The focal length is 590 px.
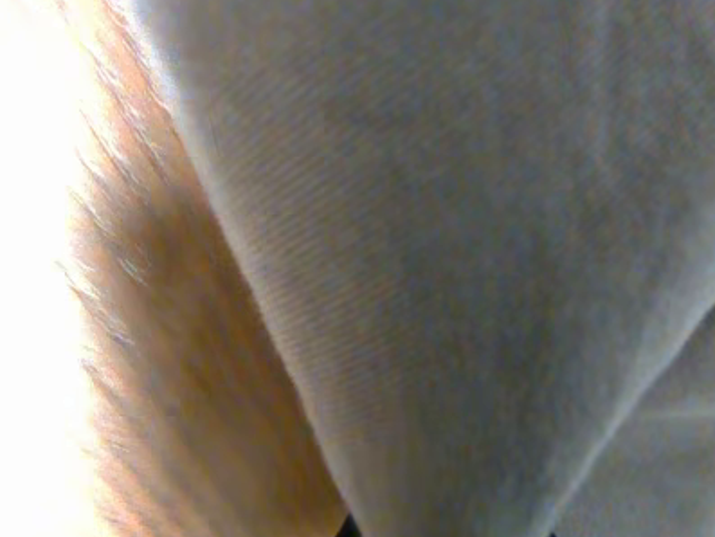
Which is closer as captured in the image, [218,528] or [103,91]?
[103,91]

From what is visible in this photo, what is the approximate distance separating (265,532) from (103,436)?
35 mm

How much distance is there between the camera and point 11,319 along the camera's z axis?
83 millimetres

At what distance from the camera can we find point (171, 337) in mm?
90

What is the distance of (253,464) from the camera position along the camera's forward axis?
0.338 ft

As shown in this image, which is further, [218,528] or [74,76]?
[218,528]

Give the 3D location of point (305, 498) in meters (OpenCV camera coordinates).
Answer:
(-0.009, 0.041, 0.108)

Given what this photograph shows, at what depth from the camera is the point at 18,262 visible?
0.080 m

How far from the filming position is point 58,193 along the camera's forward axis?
0.079m

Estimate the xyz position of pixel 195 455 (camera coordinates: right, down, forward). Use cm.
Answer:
(-2.5, 3.0, 9.9)

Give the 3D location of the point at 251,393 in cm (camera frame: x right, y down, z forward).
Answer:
(-1.7, 2.0, 9.8)

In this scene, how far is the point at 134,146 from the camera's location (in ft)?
0.263

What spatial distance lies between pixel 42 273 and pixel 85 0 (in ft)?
0.112

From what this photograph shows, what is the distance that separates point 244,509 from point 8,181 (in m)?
0.064

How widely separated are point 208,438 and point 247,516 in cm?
1.9

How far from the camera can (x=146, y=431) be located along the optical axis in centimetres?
9.4

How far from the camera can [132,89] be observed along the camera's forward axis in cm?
7.8

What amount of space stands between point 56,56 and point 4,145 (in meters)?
0.012

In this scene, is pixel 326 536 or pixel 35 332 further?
pixel 326 536

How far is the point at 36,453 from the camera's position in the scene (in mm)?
91

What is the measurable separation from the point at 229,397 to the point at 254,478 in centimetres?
1.7
